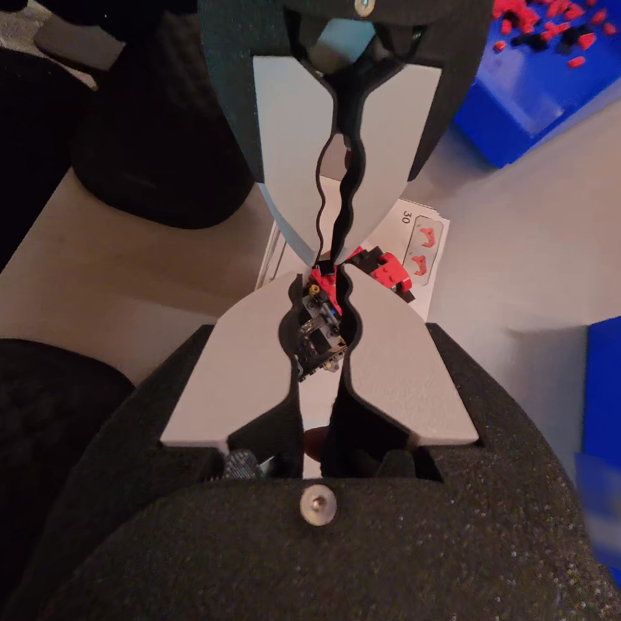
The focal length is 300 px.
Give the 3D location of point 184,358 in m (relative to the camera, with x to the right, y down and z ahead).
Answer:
(-0.034, 0.013, 0.085)

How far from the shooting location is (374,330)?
0.09m

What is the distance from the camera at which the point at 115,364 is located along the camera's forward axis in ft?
0.67

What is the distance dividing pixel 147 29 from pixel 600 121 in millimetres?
426

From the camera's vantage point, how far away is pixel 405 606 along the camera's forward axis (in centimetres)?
4.1

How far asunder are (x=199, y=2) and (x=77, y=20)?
244mm

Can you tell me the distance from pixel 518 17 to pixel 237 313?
431 millimetres

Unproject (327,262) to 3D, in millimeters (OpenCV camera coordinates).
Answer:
(10, -26, 160)

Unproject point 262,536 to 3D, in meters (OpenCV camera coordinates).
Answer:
(-0.007, 0.034, 0.048)

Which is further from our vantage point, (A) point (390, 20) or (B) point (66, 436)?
(B) point (66, 436)

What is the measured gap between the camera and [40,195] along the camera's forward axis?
0.719 ft

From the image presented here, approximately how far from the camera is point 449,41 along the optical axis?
9.4 centimetres

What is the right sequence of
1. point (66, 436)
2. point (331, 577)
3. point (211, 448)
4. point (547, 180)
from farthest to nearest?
point (547, 180)
point (66, 436)
point (211, 448)
point (331, 577)

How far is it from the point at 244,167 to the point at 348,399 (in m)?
0.21

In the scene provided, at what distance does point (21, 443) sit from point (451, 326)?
0.909ft

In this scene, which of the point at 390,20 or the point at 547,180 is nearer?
the point at 390,20

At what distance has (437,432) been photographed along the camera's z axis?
64mm

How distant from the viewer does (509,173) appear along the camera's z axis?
0.868ft

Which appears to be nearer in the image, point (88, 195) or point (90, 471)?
point (90, 471)

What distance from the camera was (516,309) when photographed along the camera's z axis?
23.9 cm

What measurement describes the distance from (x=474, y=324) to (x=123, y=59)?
33.4cm

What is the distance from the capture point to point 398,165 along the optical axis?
4.76 inches

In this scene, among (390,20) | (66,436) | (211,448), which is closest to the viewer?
(211,448)
